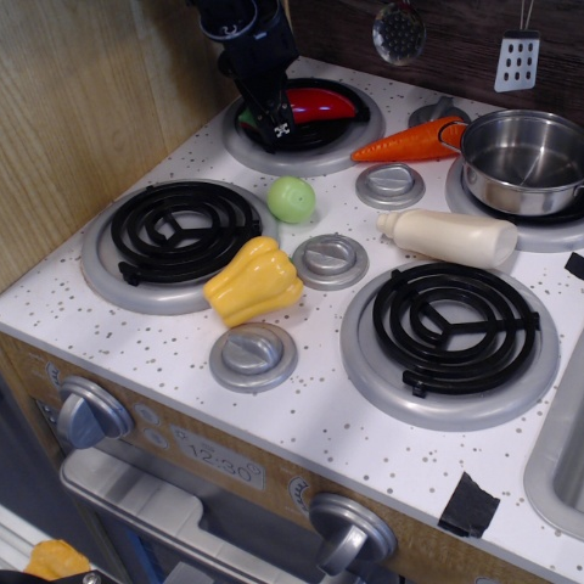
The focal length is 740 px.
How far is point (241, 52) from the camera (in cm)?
51.1
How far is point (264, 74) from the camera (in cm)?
53.3
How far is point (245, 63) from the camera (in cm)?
52.1
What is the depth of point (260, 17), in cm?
49.8
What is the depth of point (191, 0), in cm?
48.3
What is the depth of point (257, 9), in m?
0.499
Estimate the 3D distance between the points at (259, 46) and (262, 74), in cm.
2.4
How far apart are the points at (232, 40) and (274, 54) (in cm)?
3.9
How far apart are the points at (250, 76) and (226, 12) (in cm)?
5.6
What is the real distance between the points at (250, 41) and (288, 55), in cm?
3.5
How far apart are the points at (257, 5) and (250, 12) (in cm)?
0.8
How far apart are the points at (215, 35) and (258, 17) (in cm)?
3.1
